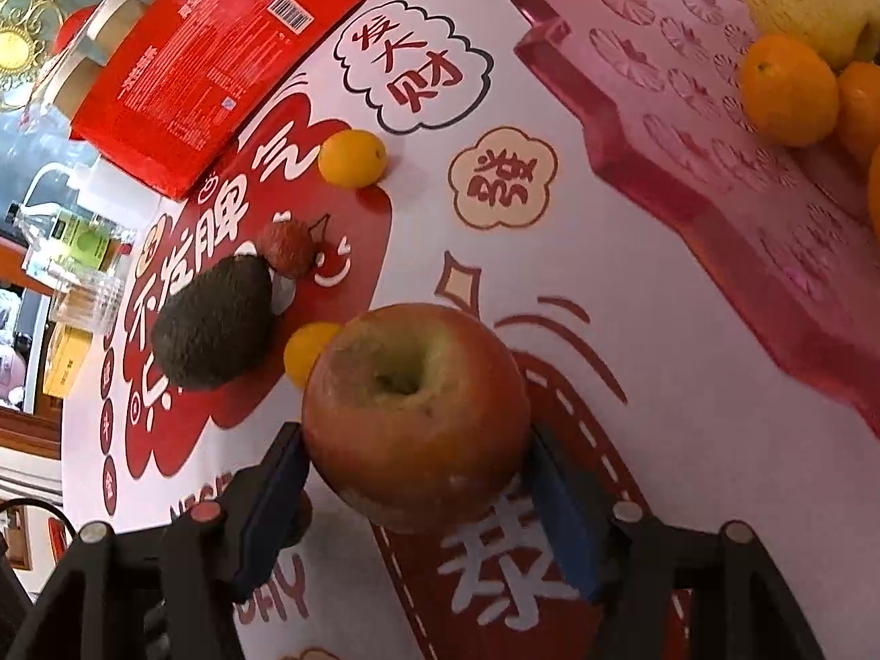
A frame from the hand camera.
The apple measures 61mm across.
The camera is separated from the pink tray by 80mm.
